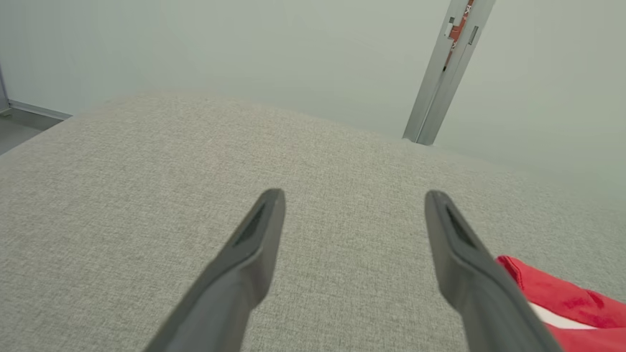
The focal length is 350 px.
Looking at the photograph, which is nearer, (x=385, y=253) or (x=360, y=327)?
(x=360, y=327)

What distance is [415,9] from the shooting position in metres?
0.648

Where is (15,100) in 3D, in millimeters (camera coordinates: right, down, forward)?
(-738, -189, 909)

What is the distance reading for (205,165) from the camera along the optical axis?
1.053 ft

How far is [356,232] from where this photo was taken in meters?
0.276

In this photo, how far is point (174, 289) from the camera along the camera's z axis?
21.4 centimetres

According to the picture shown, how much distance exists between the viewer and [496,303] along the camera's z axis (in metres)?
0.064

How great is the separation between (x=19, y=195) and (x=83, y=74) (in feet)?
2.298

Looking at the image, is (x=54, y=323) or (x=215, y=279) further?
(x=54, y=323)

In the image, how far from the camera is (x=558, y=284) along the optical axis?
229 millimetres

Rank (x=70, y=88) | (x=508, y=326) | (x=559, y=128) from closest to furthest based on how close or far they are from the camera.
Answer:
(x=508, y=326) < (x=559, y=128) < (x=70, y=88)

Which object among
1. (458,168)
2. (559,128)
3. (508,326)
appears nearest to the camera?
(508,326)

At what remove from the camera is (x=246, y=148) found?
1.176 feet

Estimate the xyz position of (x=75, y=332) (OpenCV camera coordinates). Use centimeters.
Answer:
(-12.3, 8.1, 18.6)

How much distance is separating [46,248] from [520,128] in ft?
2.636

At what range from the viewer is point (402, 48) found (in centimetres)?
68.7

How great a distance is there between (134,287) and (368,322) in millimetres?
141

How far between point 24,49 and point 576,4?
116.1 cm

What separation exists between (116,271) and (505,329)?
22.3cm

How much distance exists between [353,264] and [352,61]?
0.559 metres

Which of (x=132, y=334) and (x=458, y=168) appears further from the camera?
(x=458, y=168)

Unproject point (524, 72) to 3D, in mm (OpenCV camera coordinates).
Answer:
(423, -208, 665)

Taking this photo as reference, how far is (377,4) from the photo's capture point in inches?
25.85
